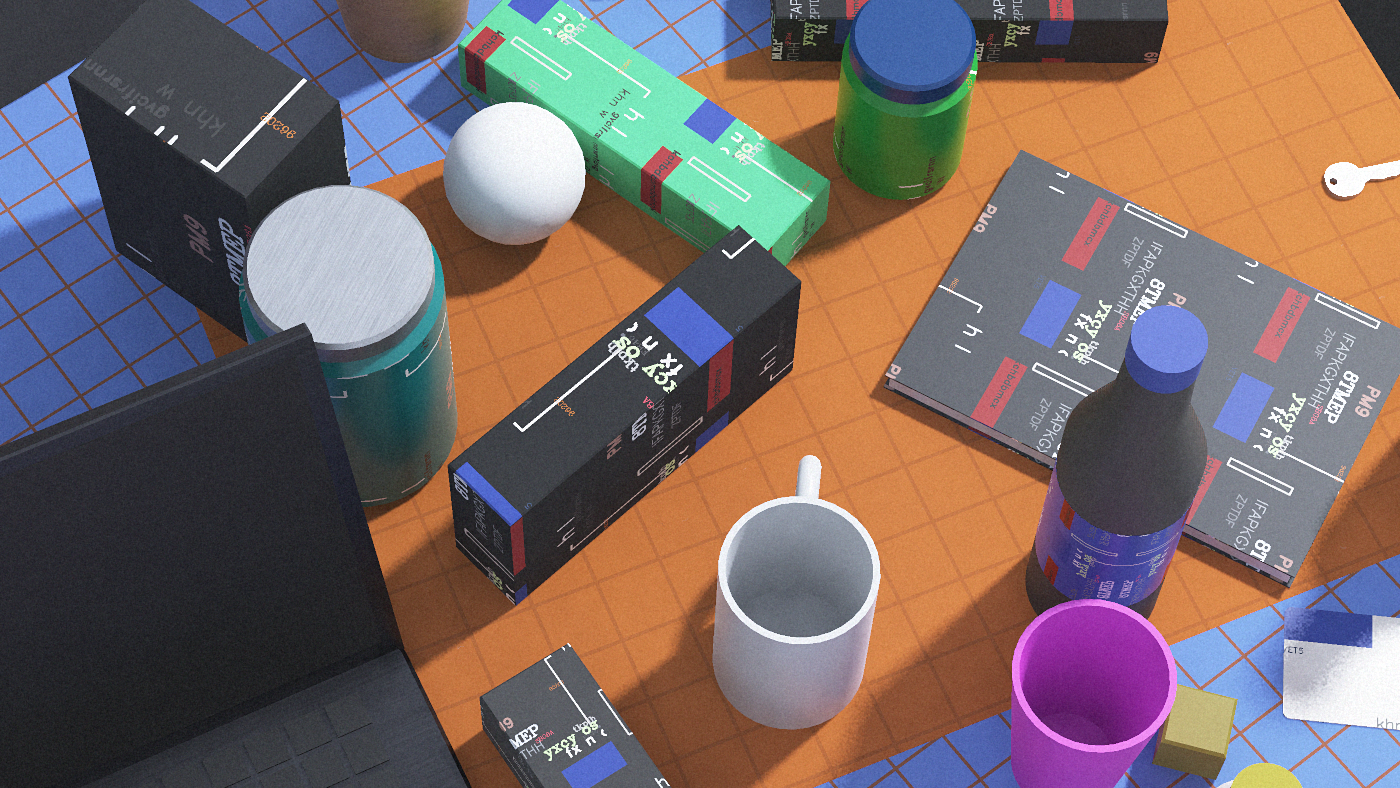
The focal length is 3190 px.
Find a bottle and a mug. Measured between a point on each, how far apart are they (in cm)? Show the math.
Bottle: pixel (1125, 474), depth: about 129.1 cm
Mug: pixel (794, 593), depth: about 143.0 cm
Gap in the image plane: about 14.2 cm
Depth gap = 143.0 - 129.1 = 13.9 cm
Straight-line distance = sqrt(gap in the image plane^2 + depth gap^2) = sqrt(14.2^2 + 13.9^2) = 19.9 cm
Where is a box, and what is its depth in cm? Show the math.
Position in the image: (624, 414)
Opposite edges: (462, 551), (790, 272)
Size in the image = sqrt((790 - 462)^2 + (551 - 272)^2) = 431 px
Actual size: about 19.2 cm
Depth = focal length * actual size / size in the image = 3190 * 19.2 / 431 = 142.1 cm
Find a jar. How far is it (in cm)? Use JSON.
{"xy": [362, 326], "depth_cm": 132.1}
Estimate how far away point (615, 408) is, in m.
1.379
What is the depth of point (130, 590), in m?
1.312
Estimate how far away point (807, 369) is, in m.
1.487
